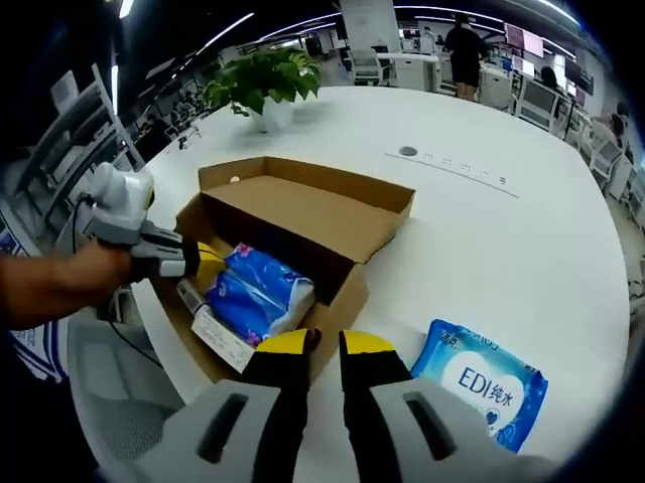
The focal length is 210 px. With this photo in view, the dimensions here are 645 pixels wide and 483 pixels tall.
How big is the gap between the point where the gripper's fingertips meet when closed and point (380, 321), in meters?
0.106

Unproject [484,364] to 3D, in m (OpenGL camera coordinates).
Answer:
(0.145, -0.114, -0.123)

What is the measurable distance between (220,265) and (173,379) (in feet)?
0.662

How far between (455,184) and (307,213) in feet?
0.874

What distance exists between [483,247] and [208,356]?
0.355m

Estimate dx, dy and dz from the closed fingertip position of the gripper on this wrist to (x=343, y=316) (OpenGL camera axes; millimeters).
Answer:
(6, -13, -48)

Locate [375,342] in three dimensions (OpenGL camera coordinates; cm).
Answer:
(2.4, -4.8, -8.7)

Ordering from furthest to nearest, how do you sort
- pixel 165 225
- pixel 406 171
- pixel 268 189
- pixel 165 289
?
pixel 165 225 > pixel 406 171 > pixel 268 189 > pixel 165 289

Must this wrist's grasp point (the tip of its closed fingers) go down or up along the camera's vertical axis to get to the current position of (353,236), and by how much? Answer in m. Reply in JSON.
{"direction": "up", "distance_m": 0.056}

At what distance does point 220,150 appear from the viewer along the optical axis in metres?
0.655

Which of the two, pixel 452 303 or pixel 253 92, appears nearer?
pixel 452 303

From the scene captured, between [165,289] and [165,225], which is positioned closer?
[165,289]

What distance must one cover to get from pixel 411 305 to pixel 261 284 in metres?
0.169

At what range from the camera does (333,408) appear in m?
0.163

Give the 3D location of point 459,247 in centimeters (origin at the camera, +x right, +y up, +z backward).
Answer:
(18.2, -1.2, -24.3)

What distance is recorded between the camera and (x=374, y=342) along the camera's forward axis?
0.087m

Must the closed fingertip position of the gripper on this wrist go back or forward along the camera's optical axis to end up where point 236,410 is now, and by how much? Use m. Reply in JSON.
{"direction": "back", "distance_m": 0.081}

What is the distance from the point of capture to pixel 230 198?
0.911 feet

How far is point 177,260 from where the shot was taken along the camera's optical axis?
0.191 meters

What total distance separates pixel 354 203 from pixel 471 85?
263.7 centimetres

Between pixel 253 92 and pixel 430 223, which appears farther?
pixel 253 92

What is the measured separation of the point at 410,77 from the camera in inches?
81.28

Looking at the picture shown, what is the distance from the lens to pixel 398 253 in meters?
0.260

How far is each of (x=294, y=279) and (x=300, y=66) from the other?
2.028ft

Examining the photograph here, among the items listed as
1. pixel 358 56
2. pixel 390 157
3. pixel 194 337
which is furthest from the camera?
pixel 358 56

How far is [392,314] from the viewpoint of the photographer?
0.214m

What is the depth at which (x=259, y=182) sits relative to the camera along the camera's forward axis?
0.355m
